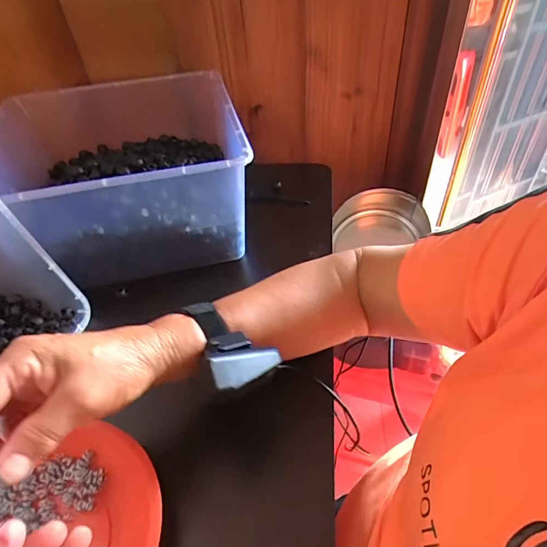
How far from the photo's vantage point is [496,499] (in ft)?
0.604

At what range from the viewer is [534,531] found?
165 millimetres

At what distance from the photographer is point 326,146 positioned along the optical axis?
0.884 meters

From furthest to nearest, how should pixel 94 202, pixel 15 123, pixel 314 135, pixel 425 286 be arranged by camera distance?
pixel 314 135 → pixel 15 123 → pixel 94 202 → pixel 425 286

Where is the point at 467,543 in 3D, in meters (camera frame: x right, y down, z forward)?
(0.103, 0.142, 0.184)

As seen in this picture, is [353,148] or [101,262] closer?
[101,262]

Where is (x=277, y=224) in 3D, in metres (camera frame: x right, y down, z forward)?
(0.008, -0.073, 0.613)

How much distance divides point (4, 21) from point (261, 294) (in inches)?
25.38

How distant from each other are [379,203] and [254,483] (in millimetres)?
596

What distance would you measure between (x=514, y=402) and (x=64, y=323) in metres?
0.437

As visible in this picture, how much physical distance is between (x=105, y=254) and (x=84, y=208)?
0.186 feet

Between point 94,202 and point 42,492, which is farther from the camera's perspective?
point 94,202

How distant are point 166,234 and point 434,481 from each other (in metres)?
0.379

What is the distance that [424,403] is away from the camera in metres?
0.662

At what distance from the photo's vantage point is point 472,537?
0.183 metres

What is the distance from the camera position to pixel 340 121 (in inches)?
31.56

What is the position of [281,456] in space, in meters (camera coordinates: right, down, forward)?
(0.009, 0.185, 0.370)

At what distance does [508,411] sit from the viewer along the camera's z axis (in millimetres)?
199

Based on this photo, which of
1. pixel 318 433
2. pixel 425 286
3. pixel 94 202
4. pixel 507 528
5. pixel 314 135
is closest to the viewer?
pixel 507 528

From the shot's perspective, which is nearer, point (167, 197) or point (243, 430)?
point (243, 430)

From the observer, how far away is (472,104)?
670 millimetres

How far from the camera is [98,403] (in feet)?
0.802

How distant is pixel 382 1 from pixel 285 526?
67.3cm
